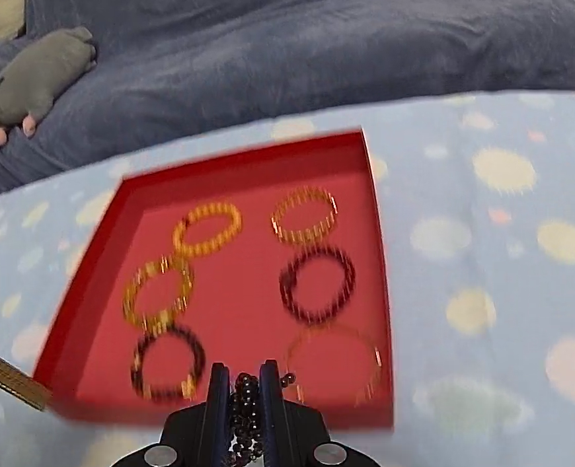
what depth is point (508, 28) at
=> Roughly 71.8 cm.
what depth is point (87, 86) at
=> Roughly 102.5 cm.
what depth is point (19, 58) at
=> Roughly 99.2 cm.
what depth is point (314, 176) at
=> Roughly 37.6 cm.
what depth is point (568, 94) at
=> Roughly 39.7 cm.
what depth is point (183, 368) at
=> Roughly 26.7 cm.
